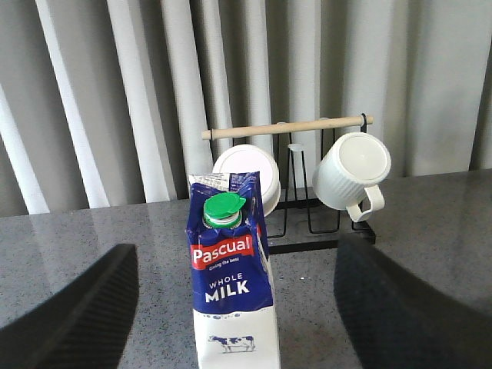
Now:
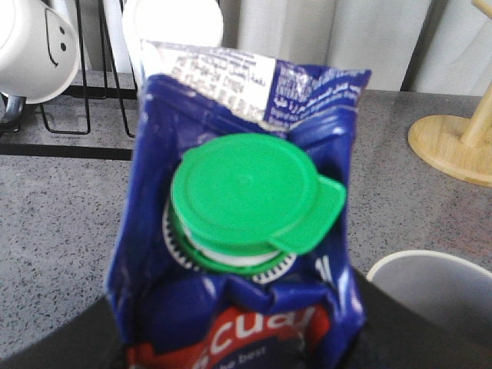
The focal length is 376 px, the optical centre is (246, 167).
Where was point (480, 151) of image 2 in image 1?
out of view
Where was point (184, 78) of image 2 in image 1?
moved
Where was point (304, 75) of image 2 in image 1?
moved
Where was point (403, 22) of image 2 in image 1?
[462, 124]
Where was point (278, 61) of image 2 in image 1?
moved
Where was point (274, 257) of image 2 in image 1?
moved
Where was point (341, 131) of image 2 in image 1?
moved
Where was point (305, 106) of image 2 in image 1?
moved
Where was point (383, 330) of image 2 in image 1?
on the gripper
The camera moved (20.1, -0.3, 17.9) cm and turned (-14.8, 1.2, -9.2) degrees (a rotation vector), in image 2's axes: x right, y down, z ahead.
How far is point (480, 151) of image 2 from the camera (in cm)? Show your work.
Same point in image 1: out of view, so can't triangulate
Estimated depth: about 43.1 cm
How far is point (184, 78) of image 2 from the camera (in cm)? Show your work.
Same point in image 1: it moved, so can't triangulate
Estimated depth: about 8.3 cm
